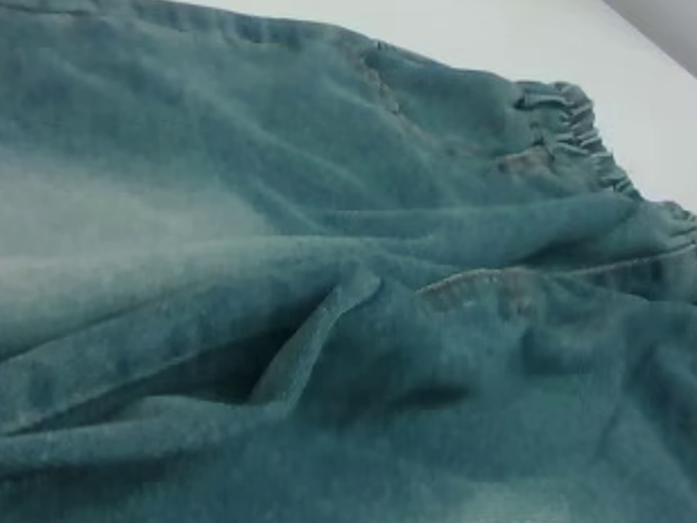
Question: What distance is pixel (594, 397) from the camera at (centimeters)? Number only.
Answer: 44.0

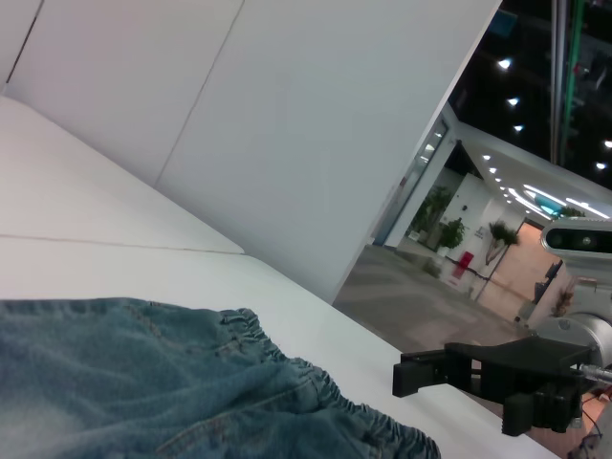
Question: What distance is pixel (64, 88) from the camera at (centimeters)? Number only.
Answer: 114.5

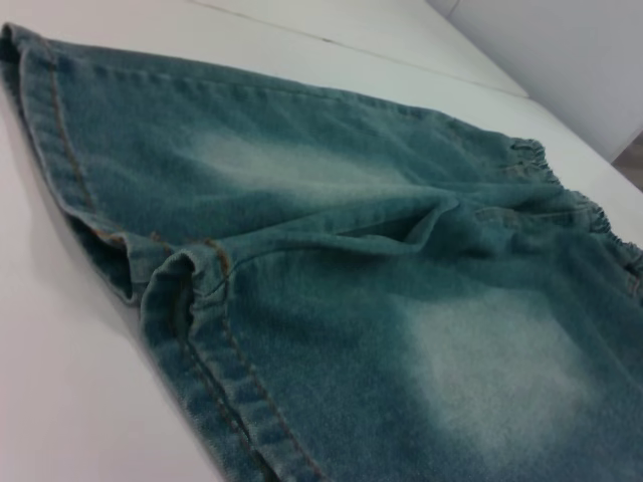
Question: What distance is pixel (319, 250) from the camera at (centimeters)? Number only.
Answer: 30.1

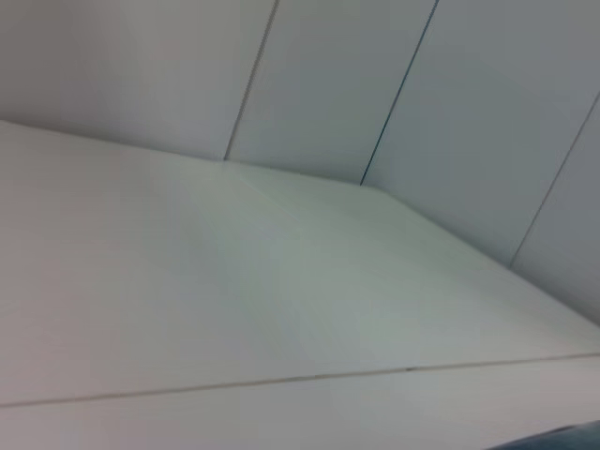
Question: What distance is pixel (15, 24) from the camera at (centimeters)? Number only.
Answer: 76.1

